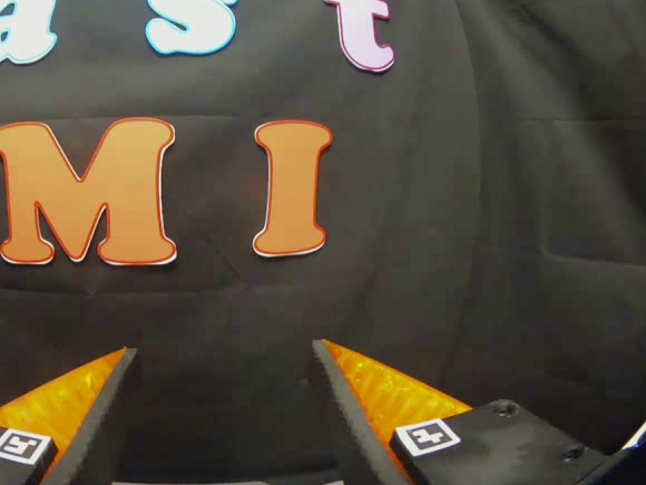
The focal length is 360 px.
farther from viewpoint the spot at pixel (409, 62) vs the spot at pixel (7, 68):
the spot at pixel (409, 62)
Euclidean the spot at pixel (191, 443)–the spot at pixel (335, 229):
747 mm
the spot at pixel (382, 336) depth:
935 mm
deeper object, the spot at pixel (468, 264) vs the spot at pixel (191, 443):
the spot at pixel (468, 264)
